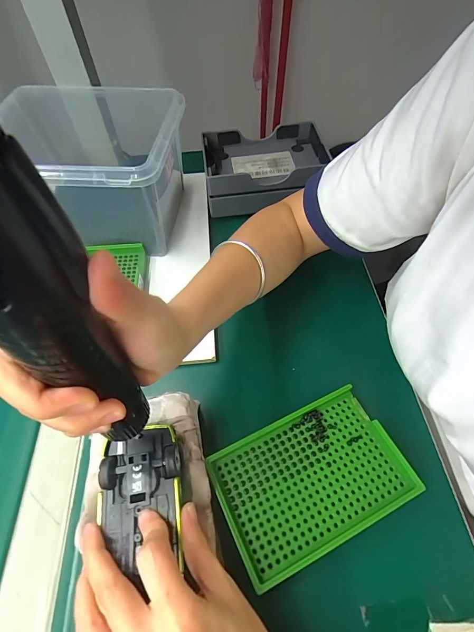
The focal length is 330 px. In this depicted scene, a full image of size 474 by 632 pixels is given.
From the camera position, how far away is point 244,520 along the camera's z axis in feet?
0.800

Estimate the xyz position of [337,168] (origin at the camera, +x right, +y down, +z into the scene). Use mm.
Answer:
(84, -124, 279)

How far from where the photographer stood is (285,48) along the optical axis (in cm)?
78.1

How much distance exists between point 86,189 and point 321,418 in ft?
0.950

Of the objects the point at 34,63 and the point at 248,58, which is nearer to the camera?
the point at 34,63

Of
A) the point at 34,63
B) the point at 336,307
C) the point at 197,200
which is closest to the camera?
the point at 336,307

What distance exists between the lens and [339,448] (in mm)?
268

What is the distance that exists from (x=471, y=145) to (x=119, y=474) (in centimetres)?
29.9

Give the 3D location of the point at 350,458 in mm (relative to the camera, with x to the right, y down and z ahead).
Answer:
(90, 112, 264)

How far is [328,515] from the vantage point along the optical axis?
243 mm

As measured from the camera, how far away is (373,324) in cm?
33.6

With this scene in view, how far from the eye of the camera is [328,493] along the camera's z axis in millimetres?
251

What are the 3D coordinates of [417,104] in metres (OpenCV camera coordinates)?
(0.114, -0.134, 0.211)

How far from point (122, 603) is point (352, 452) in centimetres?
18.2

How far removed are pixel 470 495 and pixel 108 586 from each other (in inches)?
11.11

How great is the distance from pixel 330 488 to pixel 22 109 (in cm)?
51.0

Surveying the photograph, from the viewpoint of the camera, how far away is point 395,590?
0.229 meters

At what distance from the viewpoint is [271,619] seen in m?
0.223

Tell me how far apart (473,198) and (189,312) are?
0.590ft

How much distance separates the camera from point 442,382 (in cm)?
22.8

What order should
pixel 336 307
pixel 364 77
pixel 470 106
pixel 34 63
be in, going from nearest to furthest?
pixel 470 106 → pixel 336 307 → pixel 34 63 → pixel 364 77

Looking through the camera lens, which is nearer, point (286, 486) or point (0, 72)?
point (286, 486)

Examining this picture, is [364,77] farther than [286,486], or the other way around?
[364,77]
